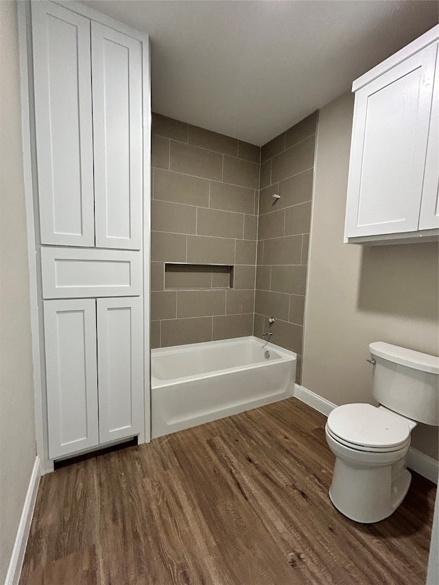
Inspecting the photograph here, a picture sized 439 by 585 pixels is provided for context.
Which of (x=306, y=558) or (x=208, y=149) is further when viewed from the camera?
(x=208, y=149)

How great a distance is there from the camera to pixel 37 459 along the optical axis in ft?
4.66

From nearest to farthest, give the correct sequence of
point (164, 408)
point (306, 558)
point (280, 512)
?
point (306, 558), point (280, 512), point (164, 408)

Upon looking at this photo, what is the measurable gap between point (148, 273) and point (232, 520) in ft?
4.58

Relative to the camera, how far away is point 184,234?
255 centimetres

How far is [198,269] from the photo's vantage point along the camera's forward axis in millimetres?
2709

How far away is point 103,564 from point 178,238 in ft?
7.25

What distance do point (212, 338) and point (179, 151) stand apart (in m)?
1.90

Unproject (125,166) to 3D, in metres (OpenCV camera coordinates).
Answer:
(-0.56, -0.75, 1.54)

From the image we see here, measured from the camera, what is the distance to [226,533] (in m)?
1.18

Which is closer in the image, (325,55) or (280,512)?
(280,512)

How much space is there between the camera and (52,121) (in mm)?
1332

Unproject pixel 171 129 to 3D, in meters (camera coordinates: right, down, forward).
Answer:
(-0.45, -1.51, 2.38)

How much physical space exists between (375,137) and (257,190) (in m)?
1.53

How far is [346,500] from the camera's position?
1280 millimetres

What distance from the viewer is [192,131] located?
2.48 meters

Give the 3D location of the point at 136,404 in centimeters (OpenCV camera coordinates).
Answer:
(-55, 75, 171)

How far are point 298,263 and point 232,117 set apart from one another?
4.78ft

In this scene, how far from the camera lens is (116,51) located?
1.45 meters

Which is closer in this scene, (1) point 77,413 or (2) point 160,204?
(1) point 77,413

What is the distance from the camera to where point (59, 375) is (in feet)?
4.80

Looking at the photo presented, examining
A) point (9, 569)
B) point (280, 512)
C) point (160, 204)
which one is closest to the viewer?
point (9, 569)

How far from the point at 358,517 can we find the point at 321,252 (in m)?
1.75
